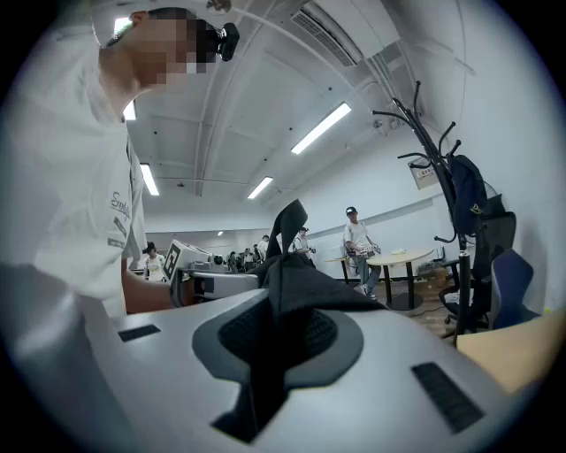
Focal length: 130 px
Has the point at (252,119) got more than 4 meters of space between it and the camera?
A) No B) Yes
A

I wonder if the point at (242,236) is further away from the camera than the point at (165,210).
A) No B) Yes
B

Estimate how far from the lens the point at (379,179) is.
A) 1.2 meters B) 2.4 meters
B

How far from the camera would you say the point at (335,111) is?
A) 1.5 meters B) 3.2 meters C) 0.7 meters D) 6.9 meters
A

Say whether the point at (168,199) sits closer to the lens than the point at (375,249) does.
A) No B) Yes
A

